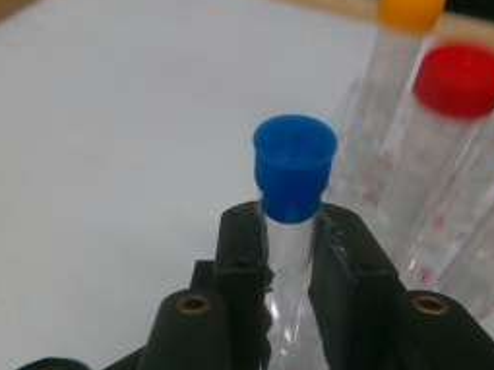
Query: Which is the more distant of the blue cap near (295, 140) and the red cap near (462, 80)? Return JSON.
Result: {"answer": "red cap"}
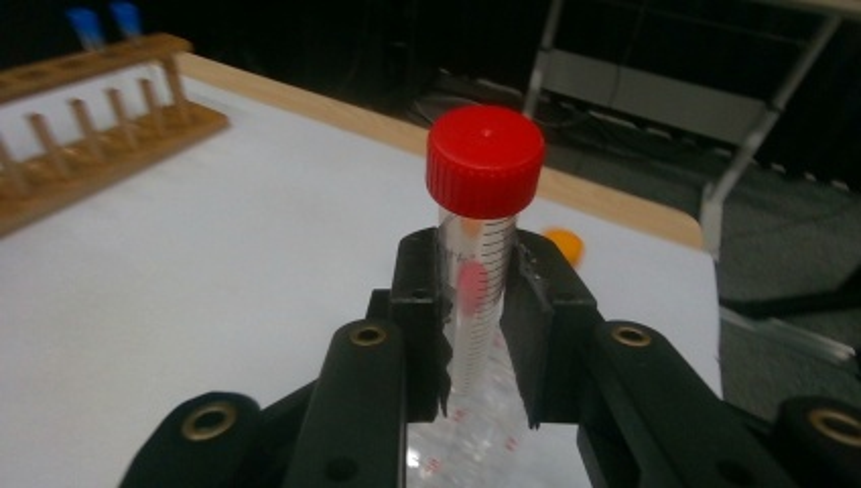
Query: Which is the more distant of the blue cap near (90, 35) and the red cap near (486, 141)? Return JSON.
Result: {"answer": "blue cap"}
